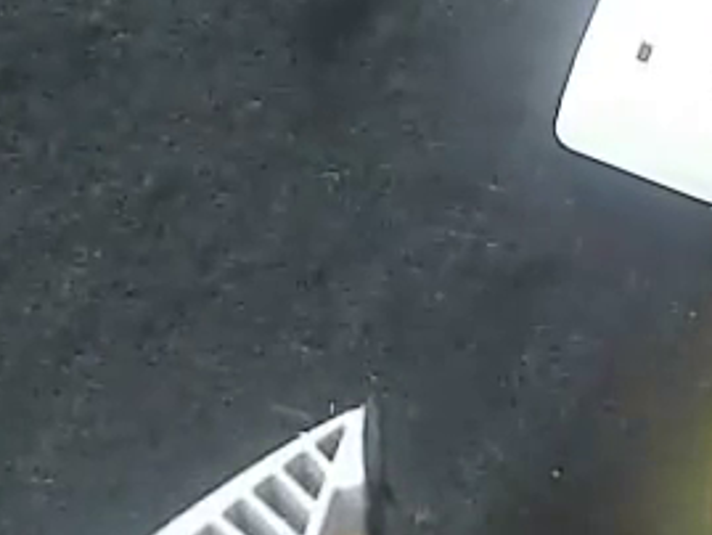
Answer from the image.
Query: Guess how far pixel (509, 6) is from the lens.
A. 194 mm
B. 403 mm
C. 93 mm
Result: A.
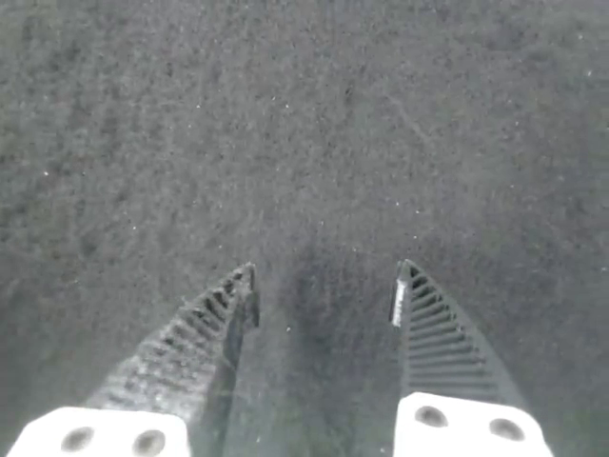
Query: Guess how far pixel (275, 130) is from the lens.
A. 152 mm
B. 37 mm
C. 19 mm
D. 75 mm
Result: A.
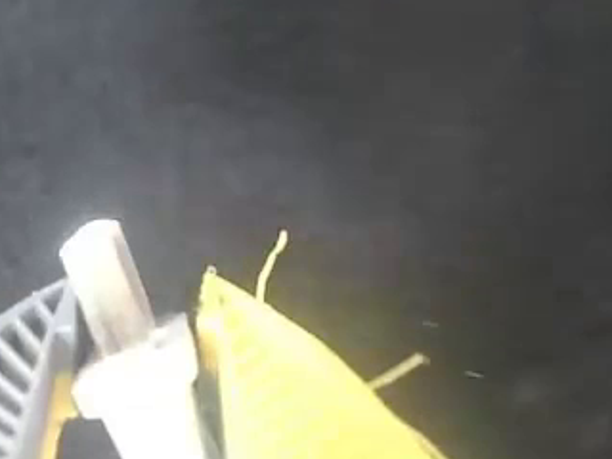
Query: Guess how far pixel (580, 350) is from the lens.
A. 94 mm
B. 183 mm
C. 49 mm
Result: B.
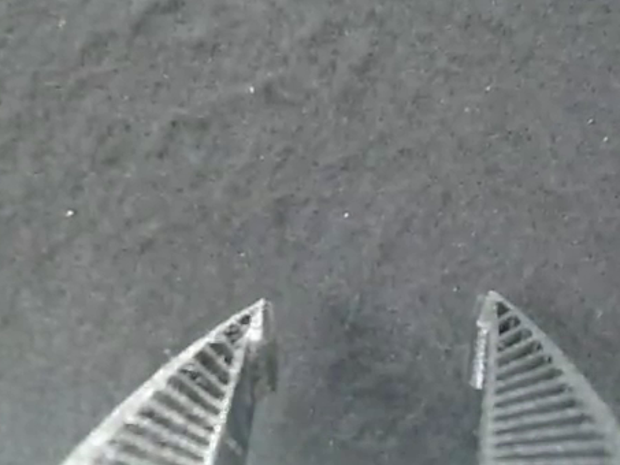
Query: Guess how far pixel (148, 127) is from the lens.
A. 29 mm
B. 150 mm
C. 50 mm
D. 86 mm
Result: B.
